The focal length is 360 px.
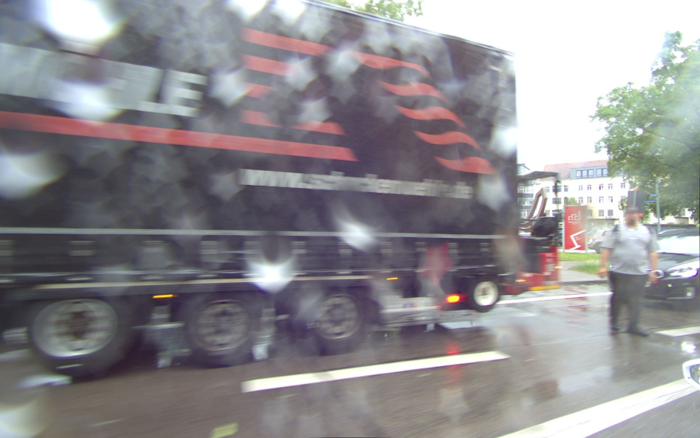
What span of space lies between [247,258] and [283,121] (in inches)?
58.5

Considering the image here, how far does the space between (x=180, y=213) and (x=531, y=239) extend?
5018 millimetres

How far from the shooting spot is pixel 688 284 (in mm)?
6999

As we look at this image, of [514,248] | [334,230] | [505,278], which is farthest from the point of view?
[514,248]

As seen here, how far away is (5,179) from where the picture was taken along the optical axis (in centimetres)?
317

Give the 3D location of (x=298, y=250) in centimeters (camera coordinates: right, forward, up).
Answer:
(-61, 406, -31)

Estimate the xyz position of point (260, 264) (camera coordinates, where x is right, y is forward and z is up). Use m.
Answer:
(-1.00, 3.89, -0.45)

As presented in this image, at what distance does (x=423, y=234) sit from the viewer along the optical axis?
469 cm

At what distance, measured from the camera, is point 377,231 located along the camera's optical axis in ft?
14.8

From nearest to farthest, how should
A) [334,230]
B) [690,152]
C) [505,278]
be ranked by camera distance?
[334,230], [505,278], [690,152]

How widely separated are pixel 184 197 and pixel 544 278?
5.49m

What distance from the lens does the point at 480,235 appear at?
504cm

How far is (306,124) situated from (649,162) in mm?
17040

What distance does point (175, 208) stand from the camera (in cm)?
363

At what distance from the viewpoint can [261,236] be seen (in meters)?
3.94

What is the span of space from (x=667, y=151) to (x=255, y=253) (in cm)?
1931

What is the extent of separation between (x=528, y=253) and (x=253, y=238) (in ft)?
14.9

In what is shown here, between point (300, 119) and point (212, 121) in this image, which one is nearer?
point (212, 121)

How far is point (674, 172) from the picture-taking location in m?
14.7

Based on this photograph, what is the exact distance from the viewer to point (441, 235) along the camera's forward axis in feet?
15.8

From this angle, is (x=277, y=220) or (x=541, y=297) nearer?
(x=277, y=220)

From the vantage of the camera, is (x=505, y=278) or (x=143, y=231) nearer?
(x=143, y=231)

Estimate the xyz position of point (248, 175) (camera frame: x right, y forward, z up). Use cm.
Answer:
(-114, 391, 49)
